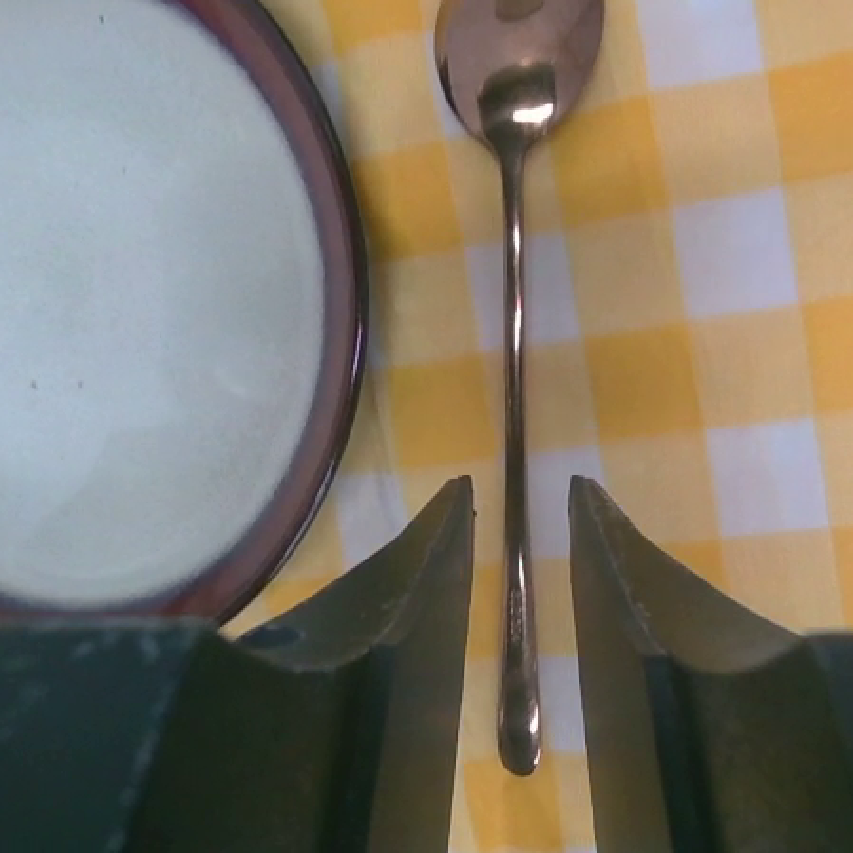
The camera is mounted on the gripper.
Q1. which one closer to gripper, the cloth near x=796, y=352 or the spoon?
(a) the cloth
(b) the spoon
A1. a

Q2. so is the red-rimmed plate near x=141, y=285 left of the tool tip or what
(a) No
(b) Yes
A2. b

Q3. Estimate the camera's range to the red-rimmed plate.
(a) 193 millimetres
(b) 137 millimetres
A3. a

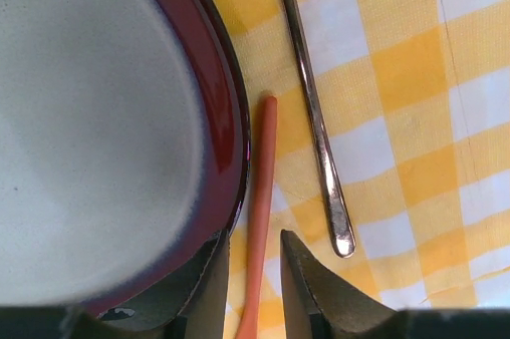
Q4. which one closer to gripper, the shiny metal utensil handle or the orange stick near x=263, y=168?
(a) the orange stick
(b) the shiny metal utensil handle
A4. a

